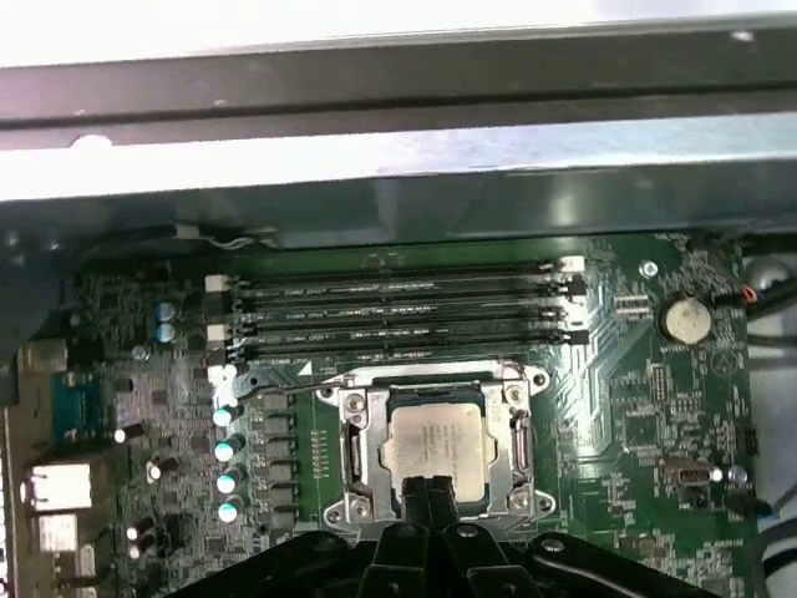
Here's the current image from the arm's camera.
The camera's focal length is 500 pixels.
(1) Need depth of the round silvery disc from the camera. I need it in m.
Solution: roughly 0.216m
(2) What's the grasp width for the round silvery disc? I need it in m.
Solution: roughly 0.021m
